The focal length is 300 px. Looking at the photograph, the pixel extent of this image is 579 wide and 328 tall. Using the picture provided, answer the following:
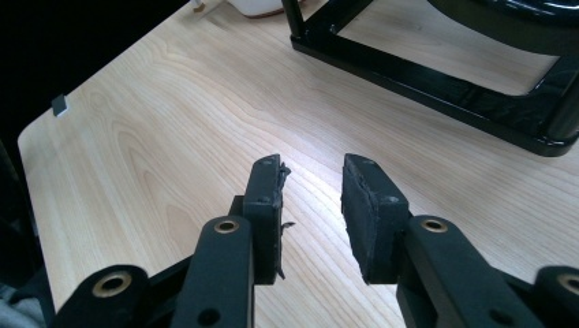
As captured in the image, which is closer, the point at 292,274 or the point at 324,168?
the point at 292,274

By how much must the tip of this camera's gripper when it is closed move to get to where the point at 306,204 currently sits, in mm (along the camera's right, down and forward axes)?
(6, 23, 121)

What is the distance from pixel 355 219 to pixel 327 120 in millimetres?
189

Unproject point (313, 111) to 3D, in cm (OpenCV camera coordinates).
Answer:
(2.4, -5.0, 28.1)

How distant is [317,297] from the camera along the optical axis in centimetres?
19.5

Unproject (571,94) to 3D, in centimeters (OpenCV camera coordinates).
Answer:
(15.6, -3.8, 16.2)

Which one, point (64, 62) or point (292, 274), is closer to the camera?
point (292, 274)

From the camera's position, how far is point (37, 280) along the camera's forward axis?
30.0cm

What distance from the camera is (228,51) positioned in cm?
38.0

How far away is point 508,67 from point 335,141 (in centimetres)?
15.3

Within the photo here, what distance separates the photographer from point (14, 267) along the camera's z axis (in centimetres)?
38.8

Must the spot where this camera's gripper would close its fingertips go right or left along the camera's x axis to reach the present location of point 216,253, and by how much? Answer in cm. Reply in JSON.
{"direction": "left", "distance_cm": 2.4}

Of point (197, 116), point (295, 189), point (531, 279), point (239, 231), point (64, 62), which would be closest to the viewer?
point (239, 231)

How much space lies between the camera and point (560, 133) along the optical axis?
7.21 inches

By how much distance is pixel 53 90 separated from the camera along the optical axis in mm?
527

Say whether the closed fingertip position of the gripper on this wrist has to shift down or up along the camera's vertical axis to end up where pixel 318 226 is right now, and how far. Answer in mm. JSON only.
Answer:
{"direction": "down", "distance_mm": 38}

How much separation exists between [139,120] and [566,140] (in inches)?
15.71

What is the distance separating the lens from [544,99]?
0.205 m

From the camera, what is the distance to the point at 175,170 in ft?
0.976

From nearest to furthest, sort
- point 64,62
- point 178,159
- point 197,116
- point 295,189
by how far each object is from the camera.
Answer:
point 295,189 → point 178,159 → point 197,116 → point 64,62

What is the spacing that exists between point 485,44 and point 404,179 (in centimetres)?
15.3

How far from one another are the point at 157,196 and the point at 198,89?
141 mm

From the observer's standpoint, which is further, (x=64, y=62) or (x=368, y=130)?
(x=64, y=62)

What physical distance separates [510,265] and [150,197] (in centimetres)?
29.0

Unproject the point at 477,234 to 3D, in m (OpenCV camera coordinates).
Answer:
(0.119, 0.044, 0.185)

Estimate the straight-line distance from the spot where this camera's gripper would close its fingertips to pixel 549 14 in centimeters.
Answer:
12.8

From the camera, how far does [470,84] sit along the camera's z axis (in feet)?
0.753
